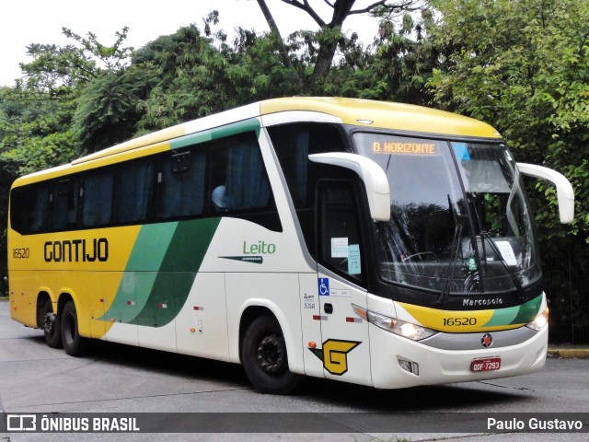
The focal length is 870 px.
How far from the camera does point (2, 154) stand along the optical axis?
39812 millimetres

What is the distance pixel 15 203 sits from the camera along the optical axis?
18688mm

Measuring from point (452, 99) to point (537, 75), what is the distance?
7.47 ft

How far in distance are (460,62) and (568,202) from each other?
7.97 m

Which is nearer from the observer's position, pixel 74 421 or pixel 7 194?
pixel 74 421

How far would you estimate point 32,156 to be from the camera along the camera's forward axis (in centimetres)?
3791

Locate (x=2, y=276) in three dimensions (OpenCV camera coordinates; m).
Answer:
(-16.14, 3.08, 48.22)

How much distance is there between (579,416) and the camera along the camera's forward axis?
28.5ft

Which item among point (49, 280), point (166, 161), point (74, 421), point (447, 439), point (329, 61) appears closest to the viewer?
point (447, 439)

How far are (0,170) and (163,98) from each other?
20.6m

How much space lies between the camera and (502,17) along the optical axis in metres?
16.8

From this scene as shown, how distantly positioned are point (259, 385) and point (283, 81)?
1340 cm

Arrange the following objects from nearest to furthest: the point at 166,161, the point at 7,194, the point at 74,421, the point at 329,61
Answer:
the point at 74,421, the point at 166,161, the point at 329,61, the point at 7,194

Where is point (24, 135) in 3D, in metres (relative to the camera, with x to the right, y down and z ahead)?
(-12.73, -4.01, 41.16)

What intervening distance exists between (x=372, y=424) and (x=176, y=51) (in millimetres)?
18692

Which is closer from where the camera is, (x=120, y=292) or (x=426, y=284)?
(x=426, y=284)

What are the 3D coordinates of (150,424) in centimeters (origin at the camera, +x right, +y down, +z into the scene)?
(-143, 202, 868)

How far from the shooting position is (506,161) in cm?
1013

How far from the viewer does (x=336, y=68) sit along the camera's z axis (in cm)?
2425

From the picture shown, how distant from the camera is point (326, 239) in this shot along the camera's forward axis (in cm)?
948

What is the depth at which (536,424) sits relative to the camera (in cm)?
828

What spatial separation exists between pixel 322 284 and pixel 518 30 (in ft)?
31.0

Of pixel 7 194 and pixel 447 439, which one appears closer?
pixel 447 439
